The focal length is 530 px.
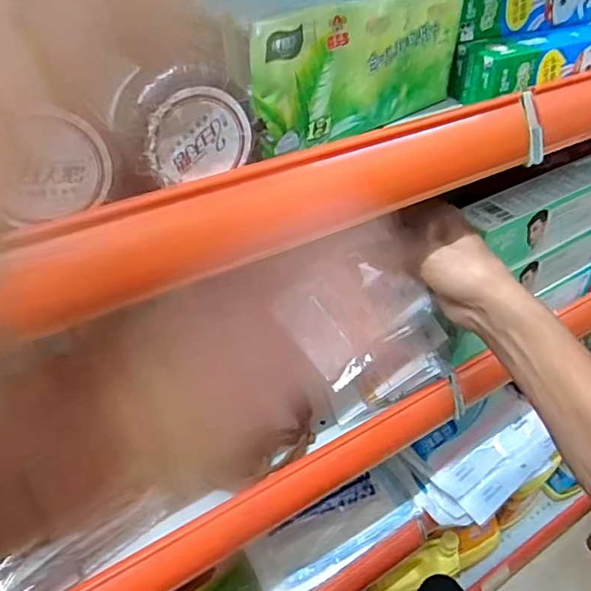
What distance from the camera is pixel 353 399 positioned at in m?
0.490

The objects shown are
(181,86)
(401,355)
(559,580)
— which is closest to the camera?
(181,86)

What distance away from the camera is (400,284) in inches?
15.16

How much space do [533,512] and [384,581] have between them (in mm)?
356

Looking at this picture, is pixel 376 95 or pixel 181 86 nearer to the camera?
pixel 181 86

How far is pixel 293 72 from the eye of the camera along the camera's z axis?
0.832 ft

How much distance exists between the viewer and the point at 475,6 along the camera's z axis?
322mm

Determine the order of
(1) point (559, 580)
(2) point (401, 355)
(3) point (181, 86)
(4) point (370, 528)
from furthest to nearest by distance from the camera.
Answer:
1. (1) point (559, 580)
2. (4) point (370, 528)
3. (2) point (401, 355)
4. (3) point (181, 86)

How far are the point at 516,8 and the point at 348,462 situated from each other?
0.382 metres

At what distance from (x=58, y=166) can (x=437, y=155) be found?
0.723ft

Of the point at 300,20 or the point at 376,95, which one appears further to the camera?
the point at 376,95

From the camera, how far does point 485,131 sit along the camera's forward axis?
324mm

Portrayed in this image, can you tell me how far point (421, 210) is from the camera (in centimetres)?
37.6

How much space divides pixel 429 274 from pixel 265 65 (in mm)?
177

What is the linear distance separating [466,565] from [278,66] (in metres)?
0.993

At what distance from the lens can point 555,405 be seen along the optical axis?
0.344 metres

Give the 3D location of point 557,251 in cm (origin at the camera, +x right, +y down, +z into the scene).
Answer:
(25.6, -4.3, 49.9)

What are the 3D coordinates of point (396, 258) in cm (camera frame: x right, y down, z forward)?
(7.5, -2.7, 38.6)

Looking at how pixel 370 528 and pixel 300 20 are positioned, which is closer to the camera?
pixel 300 20

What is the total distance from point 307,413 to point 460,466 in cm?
30.1

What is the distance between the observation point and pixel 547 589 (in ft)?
3.568

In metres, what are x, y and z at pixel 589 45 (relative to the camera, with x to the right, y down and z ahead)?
(0.194, -0.164, 0.336)

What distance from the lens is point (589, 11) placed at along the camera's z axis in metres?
0.359
